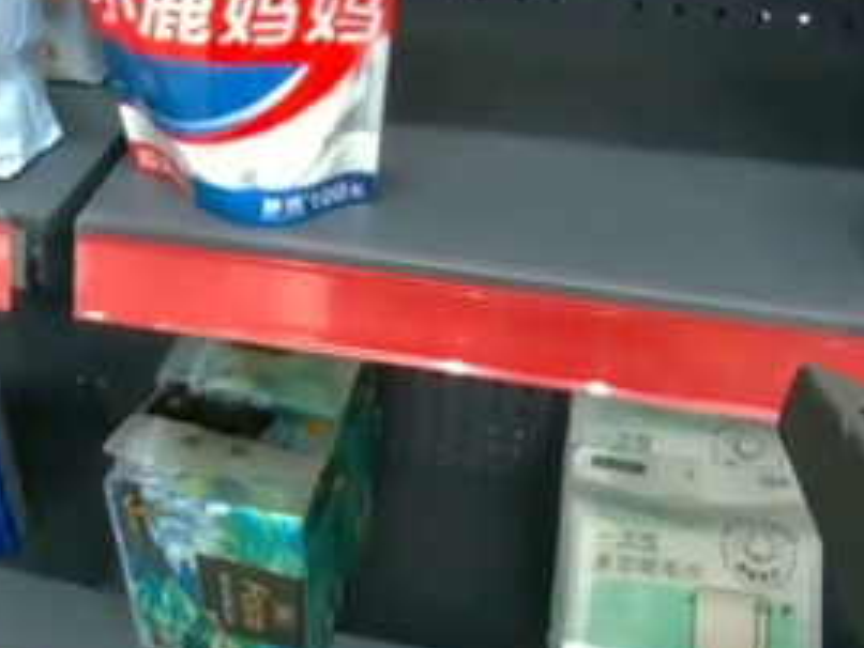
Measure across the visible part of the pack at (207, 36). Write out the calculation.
Actual size ≈ 12.6 cm
Opposite edges: (104, 36), (390, 36)
Size in pixels = 390 − 104 = 286 px
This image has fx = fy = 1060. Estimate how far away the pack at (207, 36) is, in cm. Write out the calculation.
Depth = focal length × actual size / size in pixels = 1060 × 12.6 / 286 = 46.7 cm
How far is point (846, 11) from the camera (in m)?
0.610
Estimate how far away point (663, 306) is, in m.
0.448
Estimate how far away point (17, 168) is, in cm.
51.3
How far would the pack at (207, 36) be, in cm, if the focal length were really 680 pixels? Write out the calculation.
Depth = focal length × actual size / size in pixels = 680 × 12.6 / 286 = 30.0 cm
